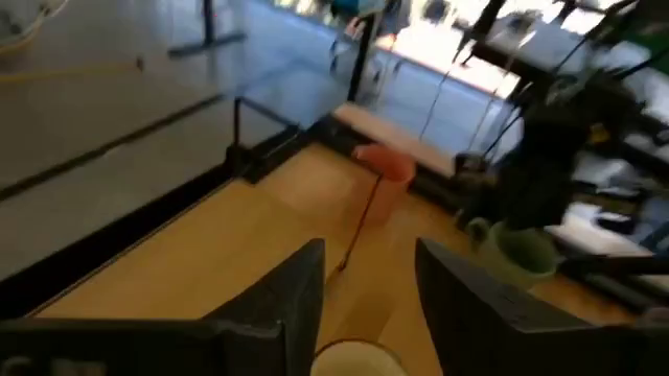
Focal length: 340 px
Input: From the camera's view, to sweep the green mug at (530, 249) away from the gripper, do you sweep to the left?
Output: no
Input: Would the handle at (477, 229) be right of centre in a horizontally flipped copy of this image?
Output: no
